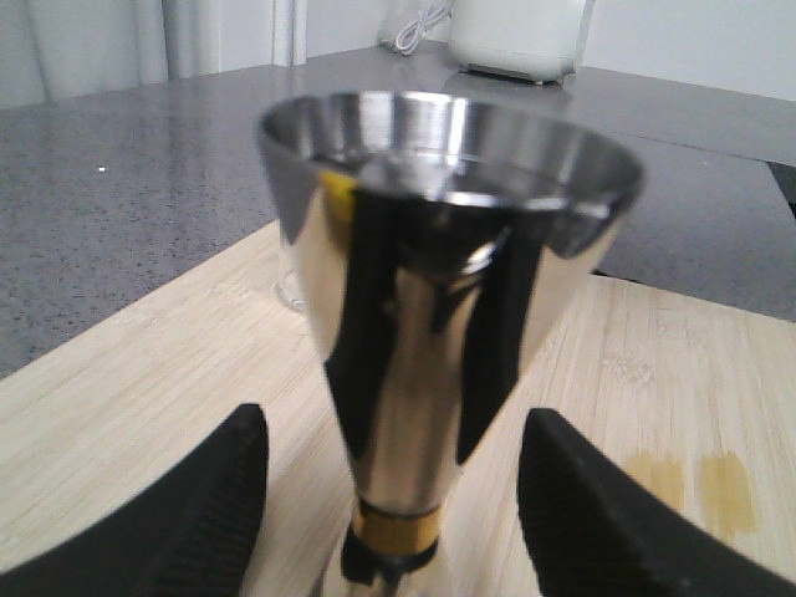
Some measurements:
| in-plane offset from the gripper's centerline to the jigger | right 4 millimeters, up 56 millimeters |
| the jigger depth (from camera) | 58 millimeters |
